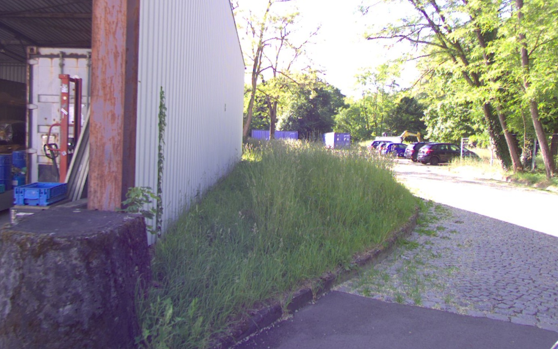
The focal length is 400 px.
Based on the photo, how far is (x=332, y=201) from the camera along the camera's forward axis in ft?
21.2

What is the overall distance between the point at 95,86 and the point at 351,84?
247 feet

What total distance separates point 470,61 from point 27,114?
21.2 m

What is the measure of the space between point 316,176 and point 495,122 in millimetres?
16677

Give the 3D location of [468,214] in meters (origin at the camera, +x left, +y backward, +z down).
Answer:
(-4.08, -9.13, 0.81)

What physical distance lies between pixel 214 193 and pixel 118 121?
3.63 m

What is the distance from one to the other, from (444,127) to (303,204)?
53789 mm

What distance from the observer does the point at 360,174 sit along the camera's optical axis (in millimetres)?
8322

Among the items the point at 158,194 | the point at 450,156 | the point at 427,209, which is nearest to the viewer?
the point at 158,194

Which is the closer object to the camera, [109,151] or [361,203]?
[109,151]

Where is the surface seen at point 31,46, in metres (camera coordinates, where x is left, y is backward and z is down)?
(4.00, -6.07, -1.99)

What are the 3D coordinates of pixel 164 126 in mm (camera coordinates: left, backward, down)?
(1405, -4782, -561)

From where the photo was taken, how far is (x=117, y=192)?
3563mm

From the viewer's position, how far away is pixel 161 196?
4790 mm

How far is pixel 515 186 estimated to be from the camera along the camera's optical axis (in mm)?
15813

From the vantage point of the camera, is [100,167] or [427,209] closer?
[100,167]

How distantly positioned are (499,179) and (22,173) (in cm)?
1834

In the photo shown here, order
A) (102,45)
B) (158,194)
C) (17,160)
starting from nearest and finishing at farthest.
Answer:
(102,45)
(158,194)
(17,160)

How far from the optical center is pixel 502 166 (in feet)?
70.9

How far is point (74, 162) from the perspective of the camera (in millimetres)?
3706

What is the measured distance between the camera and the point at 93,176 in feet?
11.0

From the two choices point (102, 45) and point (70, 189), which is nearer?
point (102, 45)

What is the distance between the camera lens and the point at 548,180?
1698 cm
